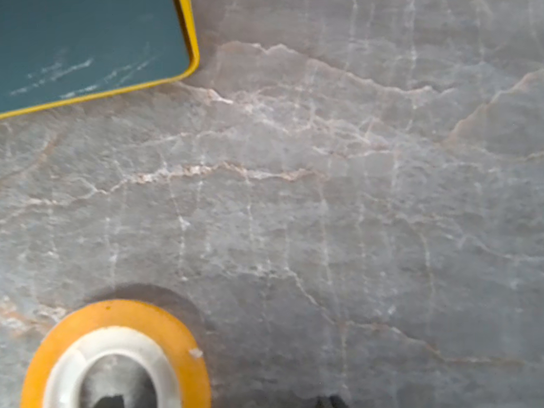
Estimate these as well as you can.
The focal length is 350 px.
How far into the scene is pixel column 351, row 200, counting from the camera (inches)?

4.5 in

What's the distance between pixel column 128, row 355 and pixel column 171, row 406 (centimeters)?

1.8 cm

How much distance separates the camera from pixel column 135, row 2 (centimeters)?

8.6 cm

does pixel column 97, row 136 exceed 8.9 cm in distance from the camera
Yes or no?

yes

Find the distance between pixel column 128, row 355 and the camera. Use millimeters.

96 mm

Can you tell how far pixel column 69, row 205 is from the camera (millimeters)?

109 mm

